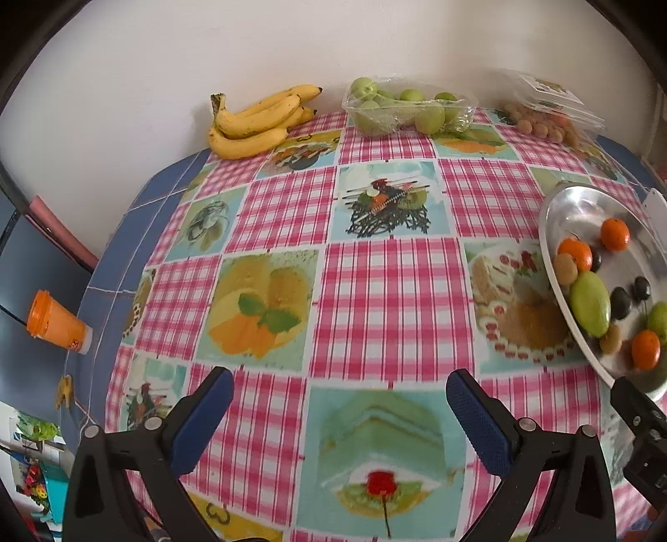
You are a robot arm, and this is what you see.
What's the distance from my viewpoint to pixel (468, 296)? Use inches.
7.2
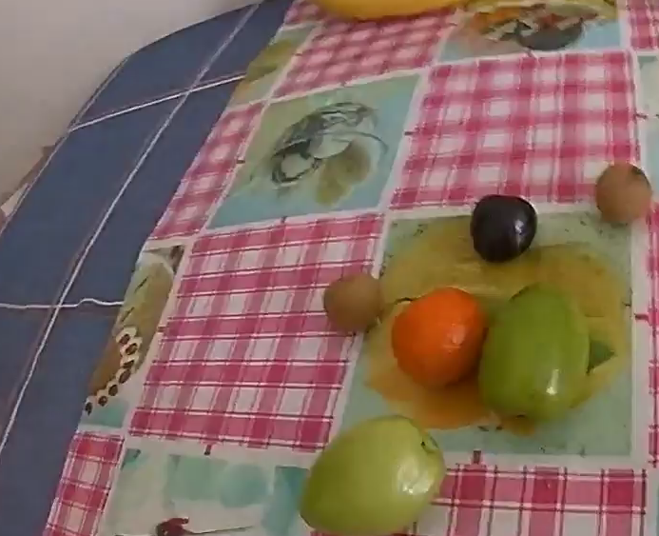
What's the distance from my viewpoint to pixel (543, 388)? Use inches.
6.8
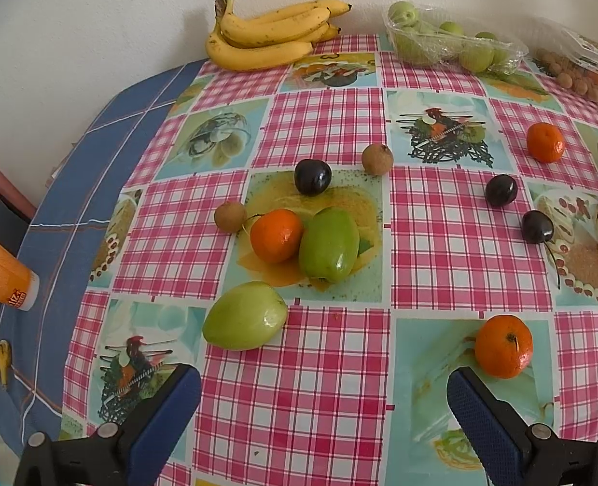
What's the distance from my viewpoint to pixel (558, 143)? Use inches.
7.1
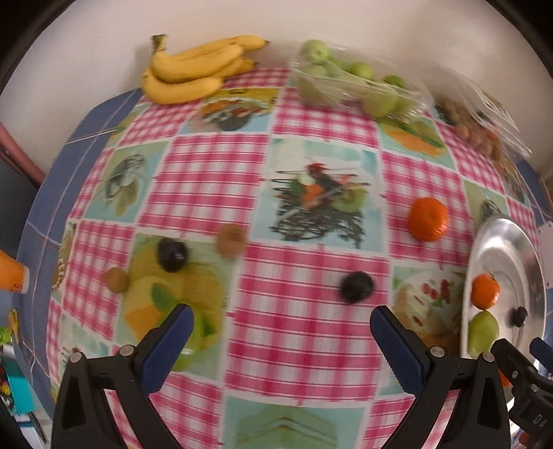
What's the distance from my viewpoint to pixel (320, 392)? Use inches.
5.2
